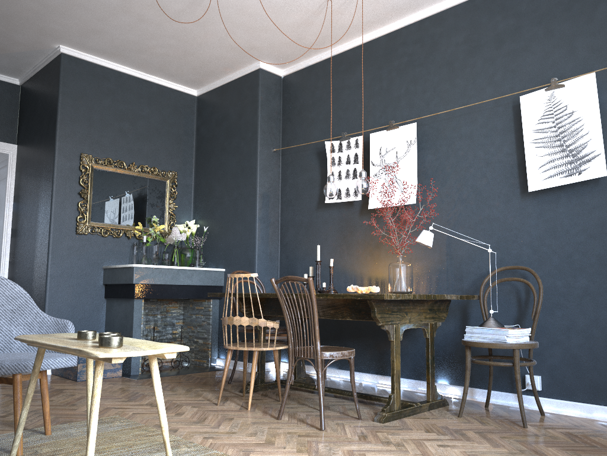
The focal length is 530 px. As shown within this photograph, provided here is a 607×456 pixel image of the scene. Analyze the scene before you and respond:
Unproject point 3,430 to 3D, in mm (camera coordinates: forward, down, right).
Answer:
(2721, 1004, -1551)

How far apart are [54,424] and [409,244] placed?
2729 mm

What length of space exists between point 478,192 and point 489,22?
1250 millimetres

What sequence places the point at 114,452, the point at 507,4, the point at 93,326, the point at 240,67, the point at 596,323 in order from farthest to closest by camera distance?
1. the point at 240,67
2. the point at 93,326
3. the point at 507,4
4. the point at 596,323
5. the point at 114,452

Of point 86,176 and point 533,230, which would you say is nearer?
point 533,230

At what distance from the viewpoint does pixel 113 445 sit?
2.47 metres

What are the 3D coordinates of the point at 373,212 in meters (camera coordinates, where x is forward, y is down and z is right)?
(4.45, -0.20, 0.59)

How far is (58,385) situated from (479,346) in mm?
3151

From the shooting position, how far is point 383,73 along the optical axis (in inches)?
177

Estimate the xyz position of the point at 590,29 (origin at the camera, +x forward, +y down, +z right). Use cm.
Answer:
(336, -132, 183)

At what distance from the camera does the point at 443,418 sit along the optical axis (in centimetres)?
309

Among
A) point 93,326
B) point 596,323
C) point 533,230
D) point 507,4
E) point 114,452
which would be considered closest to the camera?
point 114,452

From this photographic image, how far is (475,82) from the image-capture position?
389 cm

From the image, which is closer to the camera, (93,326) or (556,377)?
(556,377)

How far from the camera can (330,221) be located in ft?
15.7

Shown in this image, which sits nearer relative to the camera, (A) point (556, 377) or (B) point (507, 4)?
(A) point (556, 377)

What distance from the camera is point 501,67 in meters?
3.76

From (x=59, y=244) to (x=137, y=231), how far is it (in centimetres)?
73

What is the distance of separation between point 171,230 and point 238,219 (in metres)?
0.83

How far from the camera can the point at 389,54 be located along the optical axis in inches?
176

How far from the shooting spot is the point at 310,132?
5.06 metres

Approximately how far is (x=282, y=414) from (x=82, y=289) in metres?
2.76

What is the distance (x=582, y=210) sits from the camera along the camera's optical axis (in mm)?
3294
